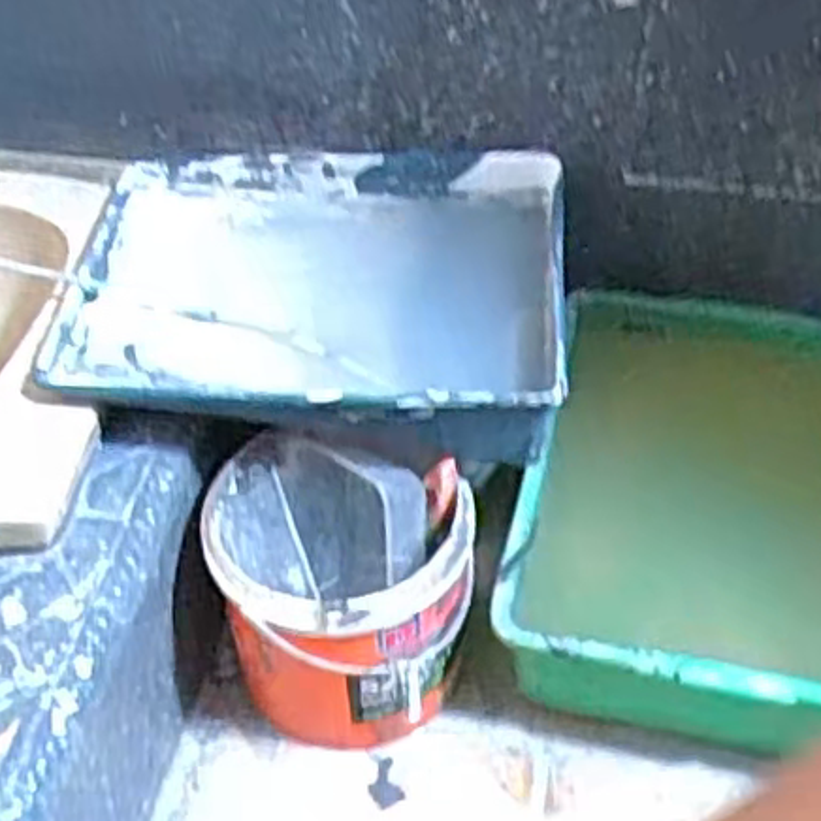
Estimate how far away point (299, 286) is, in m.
0.84
